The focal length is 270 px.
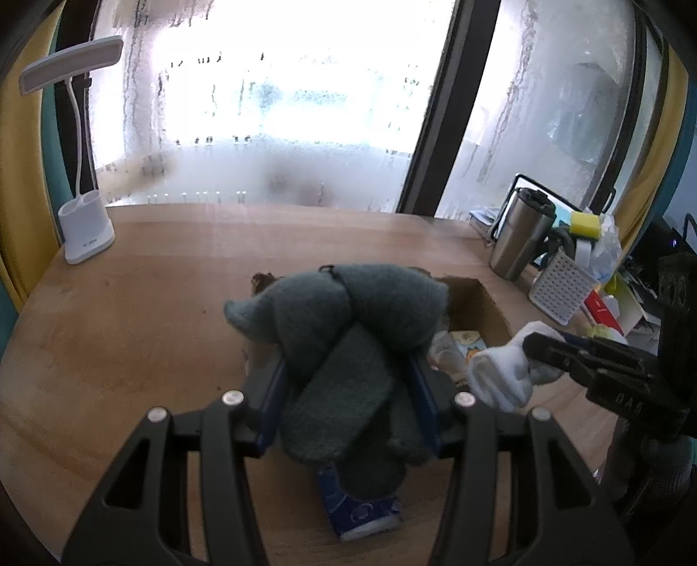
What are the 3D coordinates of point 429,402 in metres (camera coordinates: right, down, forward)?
(0.027, 0.039, 0.077)

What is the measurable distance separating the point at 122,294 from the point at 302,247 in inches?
10.71

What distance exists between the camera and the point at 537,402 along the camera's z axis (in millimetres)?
254

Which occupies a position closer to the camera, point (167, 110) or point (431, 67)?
point (167, 110)

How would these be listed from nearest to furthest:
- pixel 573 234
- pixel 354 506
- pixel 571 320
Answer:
pixel 354 506, pixel 573 234, pixel 571 320

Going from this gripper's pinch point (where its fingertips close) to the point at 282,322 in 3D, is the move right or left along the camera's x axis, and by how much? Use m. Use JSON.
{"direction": "left", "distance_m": 0.026}

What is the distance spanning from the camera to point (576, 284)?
12.81 inches

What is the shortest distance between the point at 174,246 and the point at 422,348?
14.87 inches

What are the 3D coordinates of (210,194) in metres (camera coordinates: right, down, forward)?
(-0.288, -0.183, 0.488)

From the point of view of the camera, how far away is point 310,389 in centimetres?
9.3

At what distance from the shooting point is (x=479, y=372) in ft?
0.52

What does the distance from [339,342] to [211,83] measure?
19.96 inches

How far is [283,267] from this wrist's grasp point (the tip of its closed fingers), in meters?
0.25

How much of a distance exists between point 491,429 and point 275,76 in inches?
20.97

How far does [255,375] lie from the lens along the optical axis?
0.09 m

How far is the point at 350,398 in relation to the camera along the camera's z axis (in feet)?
0.30

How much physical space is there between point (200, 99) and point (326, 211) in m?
0.34

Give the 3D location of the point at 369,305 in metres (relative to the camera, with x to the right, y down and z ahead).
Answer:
(0.009, 0.009, 0.105)

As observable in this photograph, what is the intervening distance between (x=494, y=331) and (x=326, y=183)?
435mm

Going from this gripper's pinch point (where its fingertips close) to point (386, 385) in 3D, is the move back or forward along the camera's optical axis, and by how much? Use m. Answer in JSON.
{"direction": "back", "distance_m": 0.033}

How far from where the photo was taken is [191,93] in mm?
335

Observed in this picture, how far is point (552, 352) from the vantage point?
0.14 meters

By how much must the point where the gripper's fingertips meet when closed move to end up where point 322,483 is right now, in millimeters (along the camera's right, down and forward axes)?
(-18, 118, 29)

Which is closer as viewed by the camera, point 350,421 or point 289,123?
point 350,421

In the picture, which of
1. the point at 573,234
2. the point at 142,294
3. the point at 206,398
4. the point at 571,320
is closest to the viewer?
the point at 206,398

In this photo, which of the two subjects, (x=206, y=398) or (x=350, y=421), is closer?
(x=350, y=421)

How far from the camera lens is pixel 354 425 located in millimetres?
88
